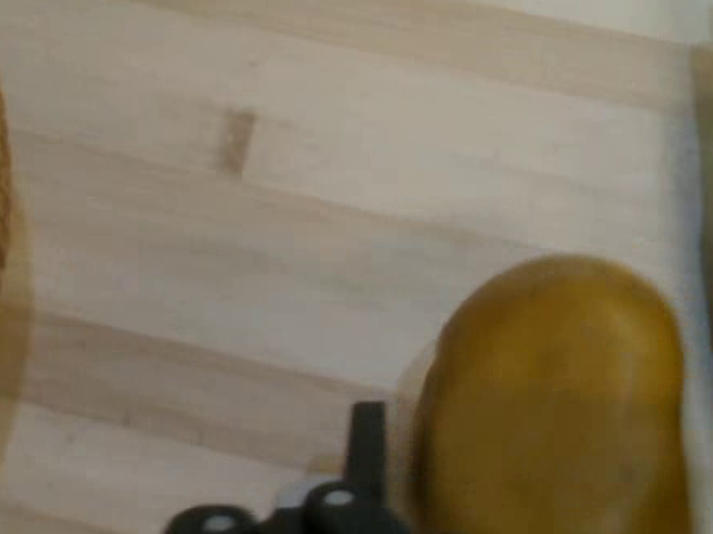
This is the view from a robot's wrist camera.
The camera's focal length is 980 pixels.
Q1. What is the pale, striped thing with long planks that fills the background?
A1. A wooden surface

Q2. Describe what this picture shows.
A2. A smooth, rounded yellow-brown object sits on a light wooden surface next to a black gripper part, with other objects partly visible at the left and right edges.

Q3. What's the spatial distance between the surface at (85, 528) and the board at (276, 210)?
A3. 3.6 inches.

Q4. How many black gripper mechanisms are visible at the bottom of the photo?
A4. One

